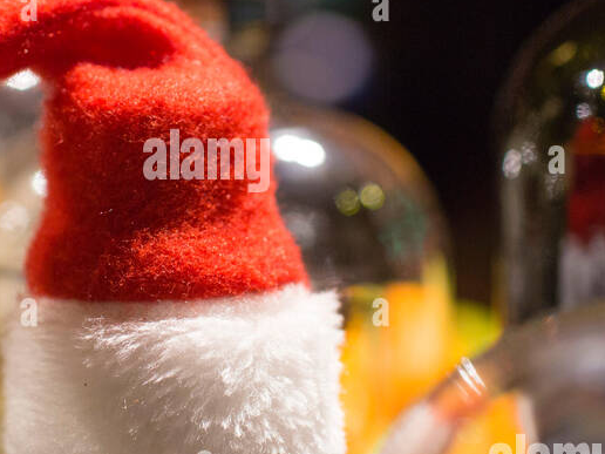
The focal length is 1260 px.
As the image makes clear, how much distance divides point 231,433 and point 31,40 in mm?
116

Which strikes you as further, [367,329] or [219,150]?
[367,329]

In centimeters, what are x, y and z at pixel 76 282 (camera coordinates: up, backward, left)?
(-1, -33, 6)

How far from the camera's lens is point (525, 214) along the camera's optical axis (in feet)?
1.70

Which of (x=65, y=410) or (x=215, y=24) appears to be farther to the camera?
(x=215, y=24)

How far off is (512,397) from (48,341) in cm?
12

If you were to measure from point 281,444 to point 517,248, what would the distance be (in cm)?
21

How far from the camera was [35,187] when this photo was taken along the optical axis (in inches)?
20.0

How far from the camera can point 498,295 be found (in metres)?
0.57

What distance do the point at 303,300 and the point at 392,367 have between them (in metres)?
0.23

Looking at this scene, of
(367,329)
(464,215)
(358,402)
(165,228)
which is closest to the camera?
(165,228)

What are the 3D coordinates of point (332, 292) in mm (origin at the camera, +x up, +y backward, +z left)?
(-20, -382, -9)

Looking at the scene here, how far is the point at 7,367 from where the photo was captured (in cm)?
37

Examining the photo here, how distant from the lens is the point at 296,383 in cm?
35

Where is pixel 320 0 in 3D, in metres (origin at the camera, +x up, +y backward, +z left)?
(0.28, -1.56, -0.02)

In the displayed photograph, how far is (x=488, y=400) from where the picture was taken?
33 cm

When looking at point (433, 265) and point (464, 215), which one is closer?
point (433, 265)

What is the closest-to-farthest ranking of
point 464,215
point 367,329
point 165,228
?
point 165,228 < point 367,329 < point 464,215

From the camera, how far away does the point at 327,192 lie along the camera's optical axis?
58 cm

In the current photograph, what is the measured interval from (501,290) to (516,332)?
0.18 metres

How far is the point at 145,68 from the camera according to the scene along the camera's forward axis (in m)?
0.33

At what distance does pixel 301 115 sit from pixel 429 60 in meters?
0.73

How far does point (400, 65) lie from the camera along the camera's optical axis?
1326 millimetres
